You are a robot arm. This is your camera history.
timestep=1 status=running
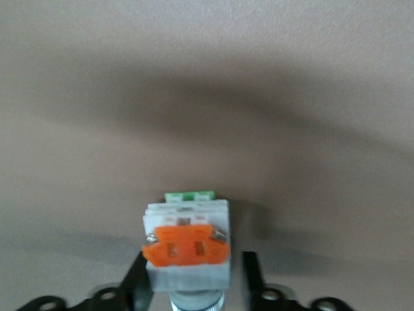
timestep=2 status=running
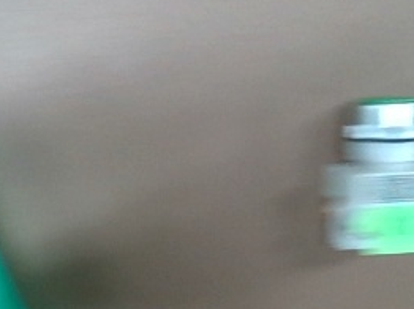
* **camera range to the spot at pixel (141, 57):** 25.3 centimeters
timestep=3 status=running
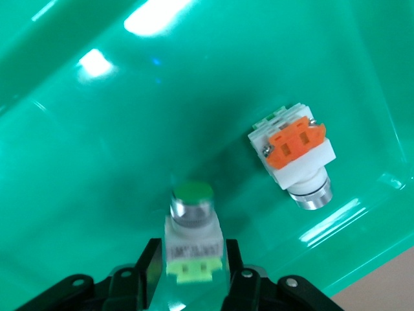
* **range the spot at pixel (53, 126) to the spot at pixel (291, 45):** 14.4 centimeters
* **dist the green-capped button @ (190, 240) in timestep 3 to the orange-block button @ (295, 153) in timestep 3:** 8.1 centimeters
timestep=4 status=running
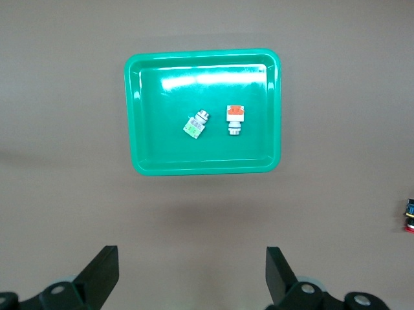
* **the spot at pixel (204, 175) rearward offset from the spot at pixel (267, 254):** 44.4 centimeters
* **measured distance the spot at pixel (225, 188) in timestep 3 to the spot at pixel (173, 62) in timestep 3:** 8.8 centimeters
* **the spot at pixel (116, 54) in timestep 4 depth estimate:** 55.2 centimeters
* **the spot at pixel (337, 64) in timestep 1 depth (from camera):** 12.4 centimeters
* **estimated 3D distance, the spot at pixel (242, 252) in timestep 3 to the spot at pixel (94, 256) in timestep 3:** 11.1 centimeters
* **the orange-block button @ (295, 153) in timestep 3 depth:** 13.3 centimeters
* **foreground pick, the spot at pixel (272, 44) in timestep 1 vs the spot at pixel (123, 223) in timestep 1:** the spot at pixel (272, 44) in timestep 1
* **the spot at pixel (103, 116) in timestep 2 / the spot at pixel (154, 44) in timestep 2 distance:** 3.5 centimeters
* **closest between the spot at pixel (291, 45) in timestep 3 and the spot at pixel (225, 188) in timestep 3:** the spot at pixel (291, 45) in timestep 3
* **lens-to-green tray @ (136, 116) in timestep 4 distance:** 55.2 centimeters
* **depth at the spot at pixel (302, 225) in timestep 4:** 60.1 centimeters
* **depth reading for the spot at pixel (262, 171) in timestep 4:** 55.7 centimeters
